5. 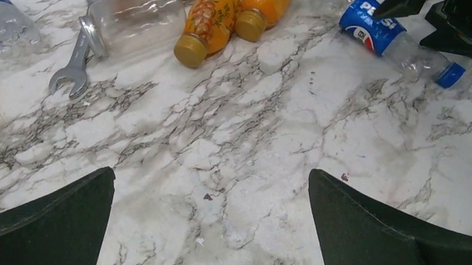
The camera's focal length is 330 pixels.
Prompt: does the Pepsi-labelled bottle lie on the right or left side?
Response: Left

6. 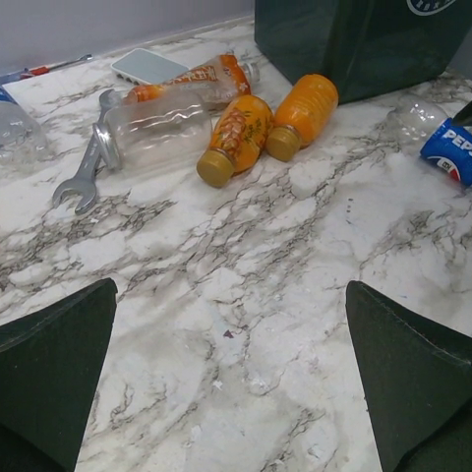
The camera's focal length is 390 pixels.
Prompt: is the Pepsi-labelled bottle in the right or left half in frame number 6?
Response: Left

